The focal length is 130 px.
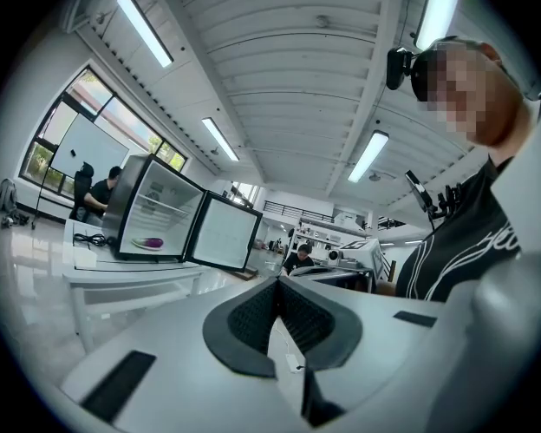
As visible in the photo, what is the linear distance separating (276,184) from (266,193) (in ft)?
2.004

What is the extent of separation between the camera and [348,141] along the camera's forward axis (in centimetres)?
158.6

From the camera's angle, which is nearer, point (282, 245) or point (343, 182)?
point (343, 182)

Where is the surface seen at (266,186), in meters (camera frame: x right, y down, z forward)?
(-0.125, -0.958, 4.051)

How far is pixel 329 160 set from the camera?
237.2 cm

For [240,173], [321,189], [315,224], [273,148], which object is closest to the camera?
[273,148]

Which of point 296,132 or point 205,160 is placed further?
point 205,160

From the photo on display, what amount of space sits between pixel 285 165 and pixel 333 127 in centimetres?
156.5

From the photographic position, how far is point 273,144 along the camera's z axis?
97.82 inches

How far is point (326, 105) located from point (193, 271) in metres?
2.254

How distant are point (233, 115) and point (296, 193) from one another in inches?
102.20

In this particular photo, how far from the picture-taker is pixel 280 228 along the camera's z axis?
438.3cm

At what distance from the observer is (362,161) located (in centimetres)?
163.0

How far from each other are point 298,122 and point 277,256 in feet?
11.838

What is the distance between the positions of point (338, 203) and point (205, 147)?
4131mm

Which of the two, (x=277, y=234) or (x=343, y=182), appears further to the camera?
(x=277, y=234)

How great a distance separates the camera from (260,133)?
2.261 m

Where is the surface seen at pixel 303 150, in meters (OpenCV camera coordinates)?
(0.659, -1.312, 2.380)

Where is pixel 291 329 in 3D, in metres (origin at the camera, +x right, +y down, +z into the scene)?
(0.016, 0.091, 0.086)

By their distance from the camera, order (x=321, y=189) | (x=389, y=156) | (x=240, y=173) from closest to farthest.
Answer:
(x=389, y=156)
(x=321, y=189)
(x=240, y=173)

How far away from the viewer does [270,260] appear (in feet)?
13.258

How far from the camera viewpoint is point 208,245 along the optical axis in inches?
30.79

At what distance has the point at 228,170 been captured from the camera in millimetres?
4354
